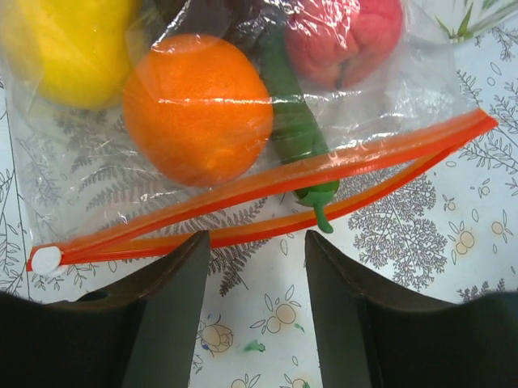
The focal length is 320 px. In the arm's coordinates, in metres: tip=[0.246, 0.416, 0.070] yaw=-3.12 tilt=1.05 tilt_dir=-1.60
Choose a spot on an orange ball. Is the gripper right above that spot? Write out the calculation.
Orange ball: at (198, 111)
Where the gripper would land: (250, 242)
Offset right in the image ~ -0.027 m
Offset up in the image ~ 0.056 m
Image right, in the arm's axes = (cos(yaw), sin(yaw)) = (cos(-3.12), sin(-3.12)) = (-1.000, -0.022)
Image up, in the arm's axes = (-sin(yaw), cos(yaw)) = (0.022, -1.000)
Move = offset right * image right + offset up * image up = -0.027 * (-1.000, -0.022) + 0.056 * (0.022, -1.000) = (0.028, -0.055) m
Target = tip + move = (0.246, 0.416) + (0.028, -0.055) = (0.274, 0.361) m
Distance to move = sqrt(0.028**2 + (-0.055)**2) = 0.062 m
Lined up (within 0.02 m)? 0.062 >= 0.02, so no
